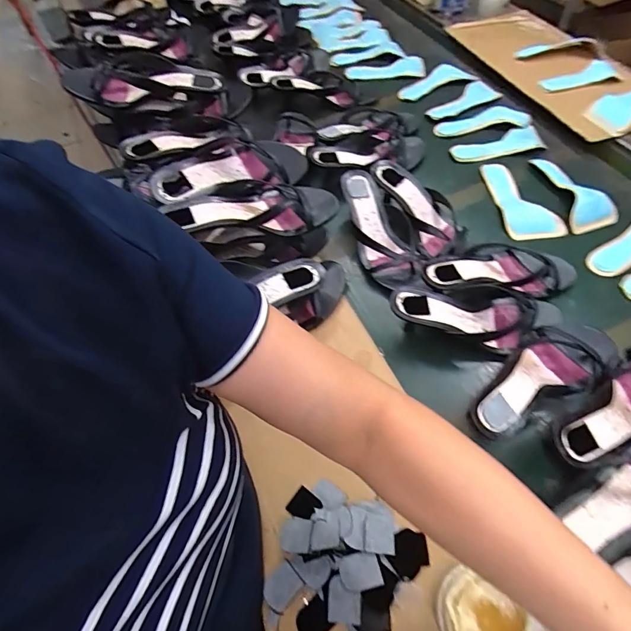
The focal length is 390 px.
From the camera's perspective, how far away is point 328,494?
0.437 m

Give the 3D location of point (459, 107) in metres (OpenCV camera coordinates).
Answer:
(0.316, -0.457, 0.859)

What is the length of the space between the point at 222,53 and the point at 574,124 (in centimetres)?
80.9

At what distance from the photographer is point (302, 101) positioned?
0.888m

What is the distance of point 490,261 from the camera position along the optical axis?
62.1 centimetres

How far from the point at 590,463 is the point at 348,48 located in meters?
1.089

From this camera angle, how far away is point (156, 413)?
20.8cm

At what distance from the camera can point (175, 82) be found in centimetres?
66.4

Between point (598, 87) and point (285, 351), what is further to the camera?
point (598, 87)

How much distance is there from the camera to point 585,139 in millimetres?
774

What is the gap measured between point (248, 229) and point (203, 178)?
0.103 meters

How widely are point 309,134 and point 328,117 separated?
10.9cm

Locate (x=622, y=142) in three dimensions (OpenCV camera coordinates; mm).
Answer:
(591, -334, 754)

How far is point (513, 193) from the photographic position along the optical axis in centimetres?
71.3

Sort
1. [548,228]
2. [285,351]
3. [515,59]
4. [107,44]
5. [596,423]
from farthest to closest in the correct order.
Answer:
[515,59] > [107,44] > [548,228] > [596,423] > [285,351]

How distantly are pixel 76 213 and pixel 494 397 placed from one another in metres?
0.443

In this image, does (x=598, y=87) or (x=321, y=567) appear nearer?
(x=321, y=567)

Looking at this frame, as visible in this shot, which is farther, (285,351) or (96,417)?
(285,351)

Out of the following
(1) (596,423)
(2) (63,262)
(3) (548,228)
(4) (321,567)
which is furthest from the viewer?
(3) (548,228)

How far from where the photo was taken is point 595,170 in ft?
2.420

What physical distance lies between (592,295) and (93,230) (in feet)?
2.202

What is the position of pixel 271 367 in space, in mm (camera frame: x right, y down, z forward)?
(-27, 32, 243)

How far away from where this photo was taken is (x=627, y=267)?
0.611 m
